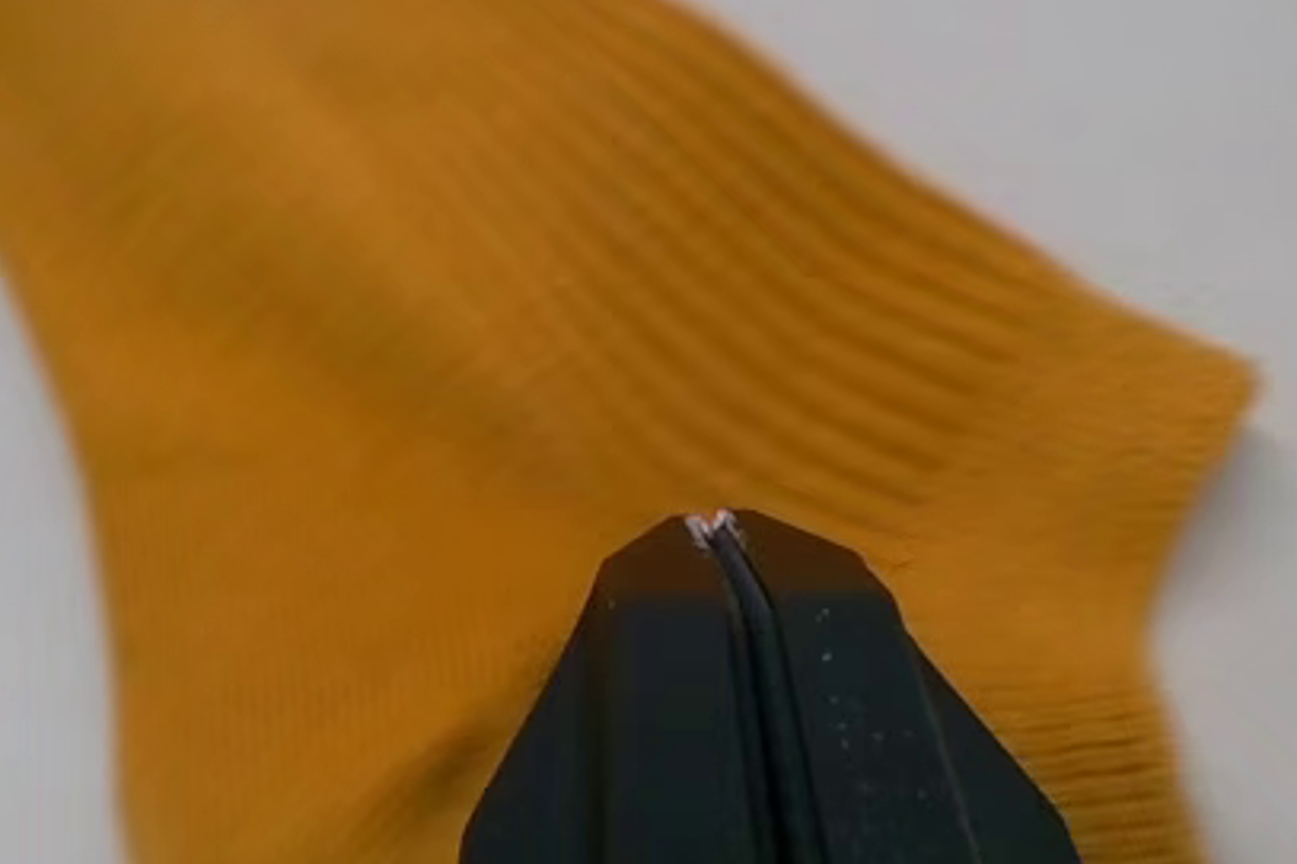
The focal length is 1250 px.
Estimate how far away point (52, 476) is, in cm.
11.6
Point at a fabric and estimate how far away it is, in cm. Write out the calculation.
Position in the image: (431, 263)
Edge pixels: (70, 436), (1248, 383)
Span in the image = sqrt((1248 - 70)^2 + (436 - 383)^2) = 1179 px
Actual span ≈ 10.6 cm
Distance from the camera = focal length * actual span / span in the image = 1250 * 10.6 / 1179 = 11.2 cm
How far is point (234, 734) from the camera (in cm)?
9.1
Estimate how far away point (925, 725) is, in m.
0.07
